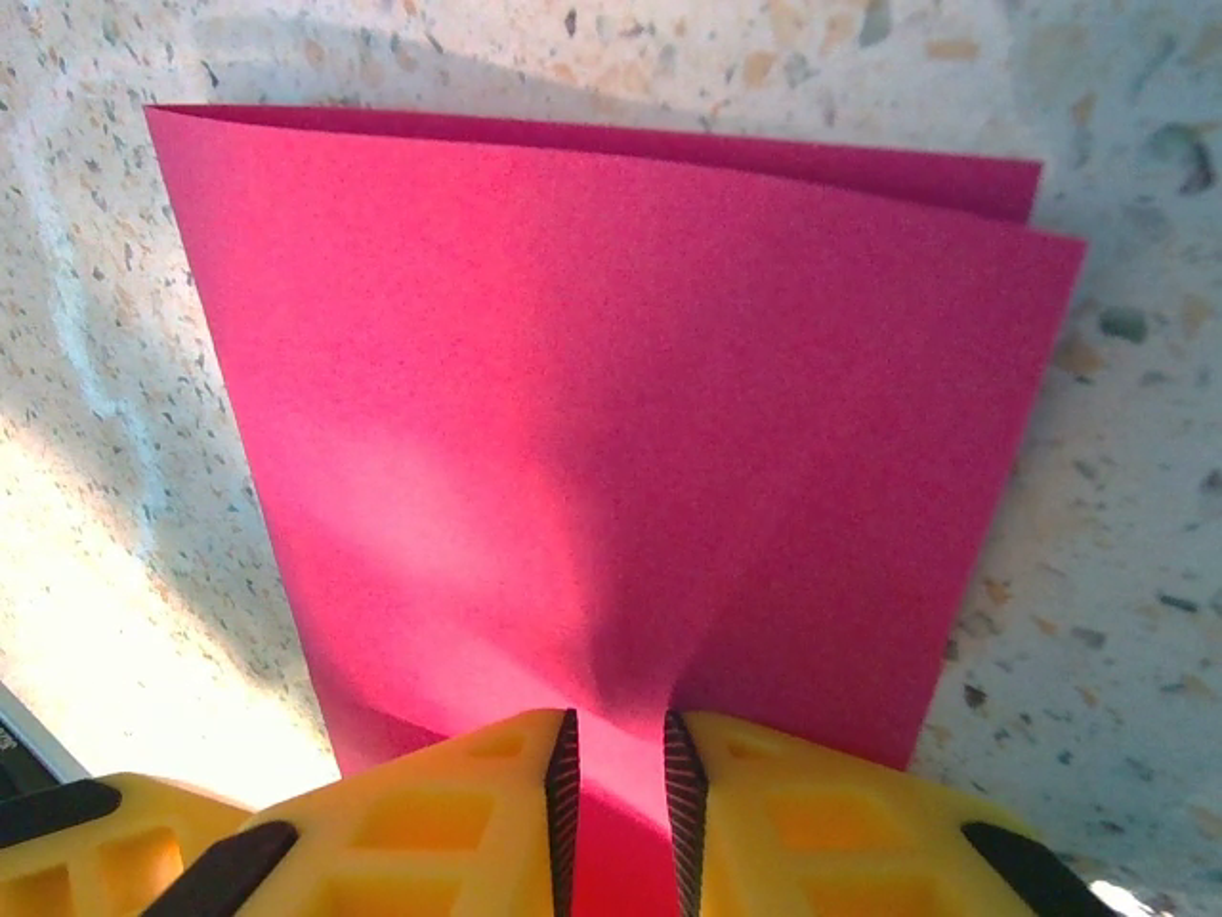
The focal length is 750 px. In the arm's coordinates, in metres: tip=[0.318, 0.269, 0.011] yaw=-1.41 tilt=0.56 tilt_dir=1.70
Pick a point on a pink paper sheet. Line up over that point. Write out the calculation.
Pink paper sheet: pixel (642, 430)
Spot straight below the gripper: (632, 734)
Offset right in the image ≈ 0.003 m
Offset up in the image ≈ 0.043 m
Image right, in the arm's axes = (cos(yaw), sin(yaw)) = (cos(-1.41), sin(-1.41)) = (0.160, -0.987)
Image up, in the arm's axes = (-sin(yaw), cos(yaw)) = (0.987, 0.160)
Move = offset right × image right + offset up × image up = 0.003 × (0.160, -0.987) + 0.043 × (0.987, 0.160) = (0.043, 0.004) m
Target = tip + move = (0.318, 0.269) + (0.043, 0.004) = (0.361, 0.273) m
Distance to move = √(0.043² + 0.004²) = 0.043 m
Lined up before moving (within 0.02 m)? 0.043 ≥ 0.02, so no
